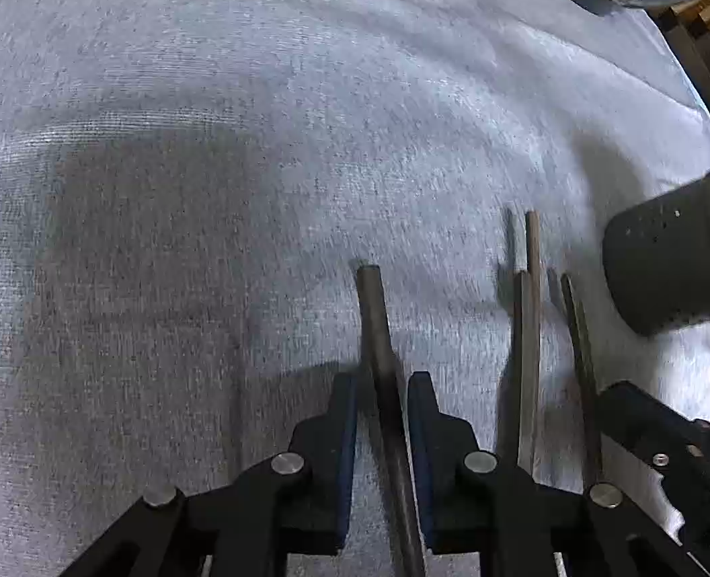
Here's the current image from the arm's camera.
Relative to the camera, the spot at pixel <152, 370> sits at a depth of 11 cm.
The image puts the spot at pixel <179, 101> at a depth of 13 cm.
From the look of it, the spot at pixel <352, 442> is 9 cm from the camera.
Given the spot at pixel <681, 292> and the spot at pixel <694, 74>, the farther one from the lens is the spot at pixel <694, 74>.
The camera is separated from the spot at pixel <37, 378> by 10 cm.
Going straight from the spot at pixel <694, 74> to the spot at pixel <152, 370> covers 296 cm.
